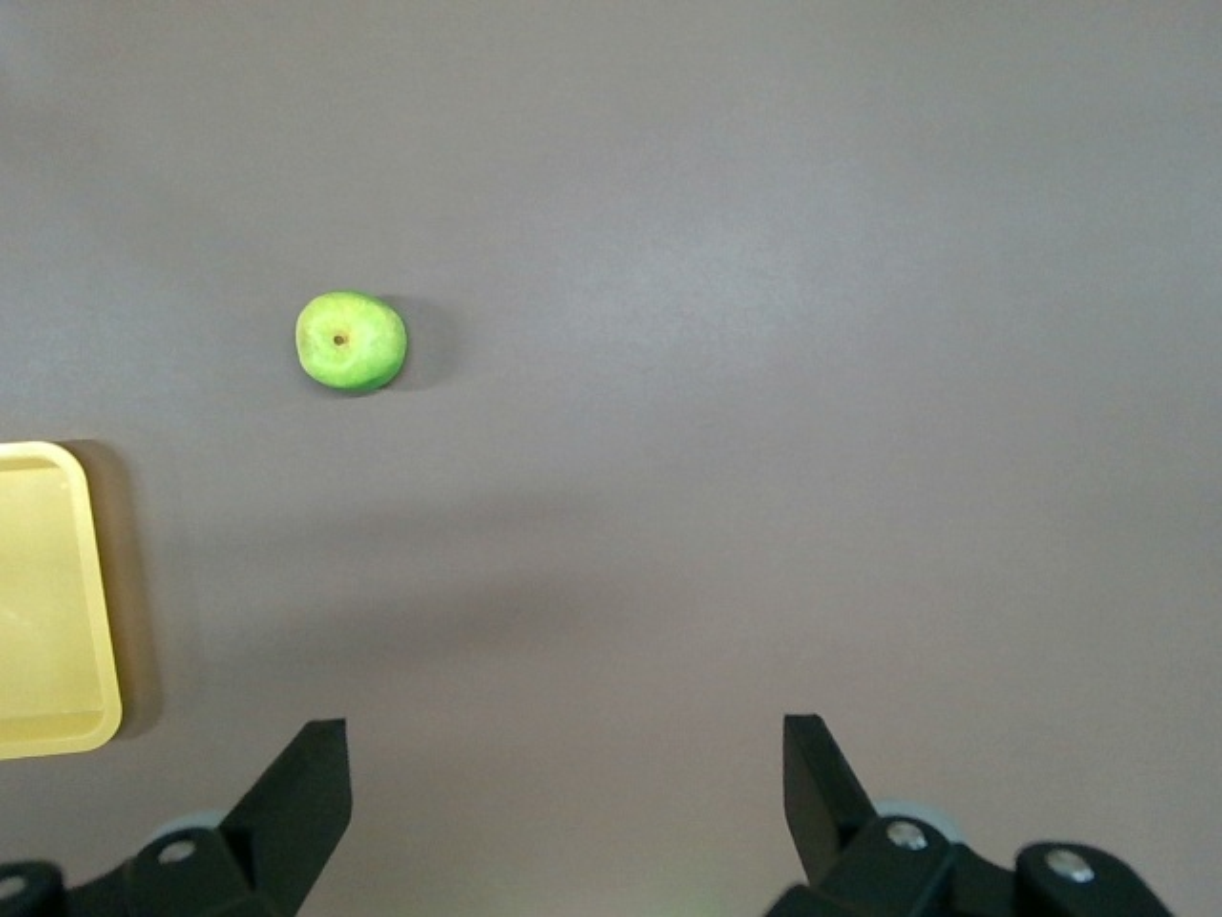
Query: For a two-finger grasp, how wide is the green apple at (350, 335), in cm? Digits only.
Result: 8.1
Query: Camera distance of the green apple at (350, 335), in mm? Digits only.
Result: 553
